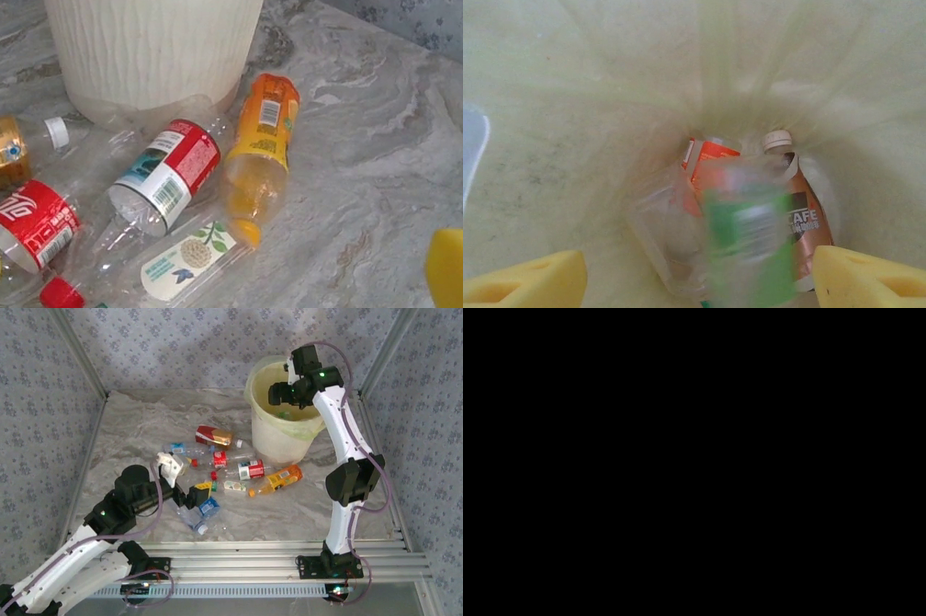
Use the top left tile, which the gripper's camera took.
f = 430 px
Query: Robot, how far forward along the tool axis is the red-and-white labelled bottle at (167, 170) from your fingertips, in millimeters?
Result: Close to 235 mm.
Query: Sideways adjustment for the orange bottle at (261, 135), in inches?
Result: It's 2.0 in to the right.
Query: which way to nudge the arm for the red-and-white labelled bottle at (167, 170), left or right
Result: For the red-and-white labelled bottle at (167, 170), it's left.
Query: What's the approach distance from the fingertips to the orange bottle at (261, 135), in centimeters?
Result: About 29.2 cm along the axis.
